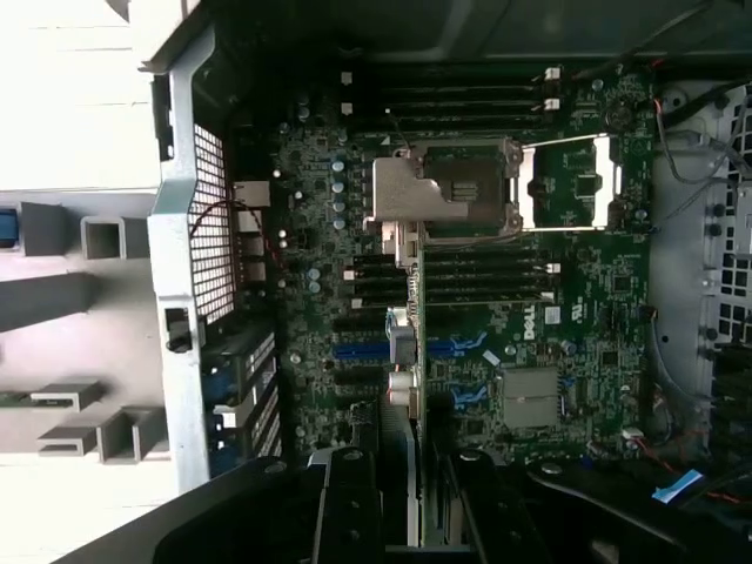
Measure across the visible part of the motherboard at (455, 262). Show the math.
True span ≈ 25.5 cm
Edge pixels: (451, 409), (461, 66)
Span in the image = √((461 − 451)² + (409 − 66)²) = 343 px
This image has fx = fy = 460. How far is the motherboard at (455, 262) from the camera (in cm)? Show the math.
Depth = focal length × true span / span in the image = 460 × 25.5 / 343 = 34.2 cm
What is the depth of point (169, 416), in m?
0.20
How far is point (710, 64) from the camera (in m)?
0.34
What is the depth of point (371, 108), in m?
0.33
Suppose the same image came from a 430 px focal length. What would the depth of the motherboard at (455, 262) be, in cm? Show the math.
Depth = focal length × true span / span in the image = 430 × 25.5 / 343 = 32.0 cm
